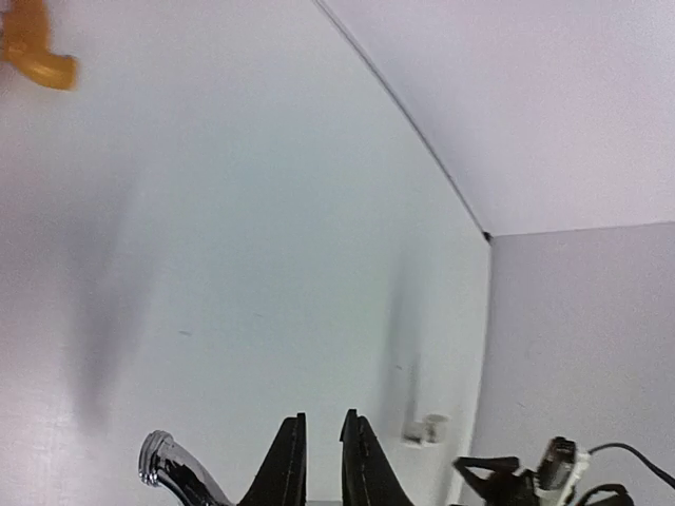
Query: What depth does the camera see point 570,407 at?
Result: around 641 millimetres
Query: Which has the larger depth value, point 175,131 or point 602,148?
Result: point 602,148
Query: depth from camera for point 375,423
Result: around 365 millimetres
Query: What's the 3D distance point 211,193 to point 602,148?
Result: around 651 millimetres
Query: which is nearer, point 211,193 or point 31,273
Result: point 31,273
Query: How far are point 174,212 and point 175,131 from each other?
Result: around 54 millimetres
